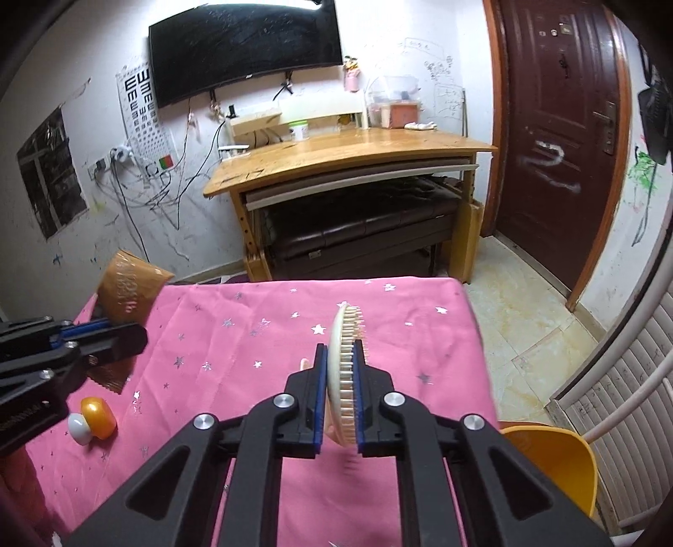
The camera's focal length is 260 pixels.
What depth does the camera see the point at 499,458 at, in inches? 2.0 inches
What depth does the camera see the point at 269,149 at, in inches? 41.4 inches
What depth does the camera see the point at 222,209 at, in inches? 52.2 inches
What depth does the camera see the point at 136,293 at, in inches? 4.3 inches
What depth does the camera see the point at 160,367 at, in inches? 7.9 inches
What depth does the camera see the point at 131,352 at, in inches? 4.1 inches
